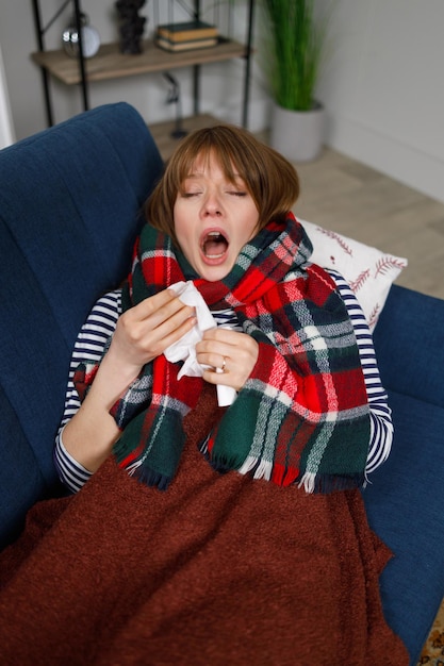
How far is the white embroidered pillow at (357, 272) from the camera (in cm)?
156.2
